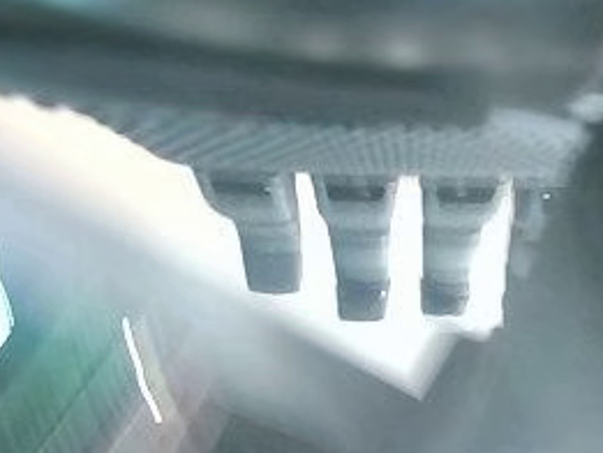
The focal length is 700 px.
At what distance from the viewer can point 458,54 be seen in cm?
5.3

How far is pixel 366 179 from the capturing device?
3.29 inches

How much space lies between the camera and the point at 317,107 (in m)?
0.07

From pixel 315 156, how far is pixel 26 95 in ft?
0.08

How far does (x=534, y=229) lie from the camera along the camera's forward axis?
0.221 ft

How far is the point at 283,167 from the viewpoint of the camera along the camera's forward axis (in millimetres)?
83

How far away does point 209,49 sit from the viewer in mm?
69

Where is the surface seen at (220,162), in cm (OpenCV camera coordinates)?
(-0.8, -0.6, 8.2)

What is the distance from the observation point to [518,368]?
6.6 centimetres

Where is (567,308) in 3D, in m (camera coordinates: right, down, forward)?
(0.024, 0.007, 0.062)

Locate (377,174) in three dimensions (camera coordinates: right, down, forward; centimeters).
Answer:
(0.8, -0.5, 7.7)

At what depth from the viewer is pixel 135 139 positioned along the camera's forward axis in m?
0.08

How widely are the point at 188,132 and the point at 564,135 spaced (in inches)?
1.56

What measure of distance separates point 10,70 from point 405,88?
0.03 meters

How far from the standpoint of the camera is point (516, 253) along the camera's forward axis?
7.3 centimetres
